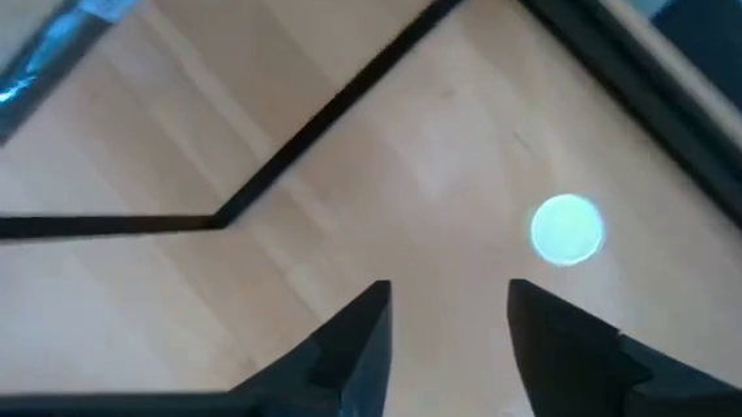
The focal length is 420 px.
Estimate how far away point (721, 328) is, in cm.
21.5
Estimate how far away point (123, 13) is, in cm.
26.1
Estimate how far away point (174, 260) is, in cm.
26.0
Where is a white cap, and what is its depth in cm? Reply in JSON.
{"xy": [567, 229], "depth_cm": 22.5}
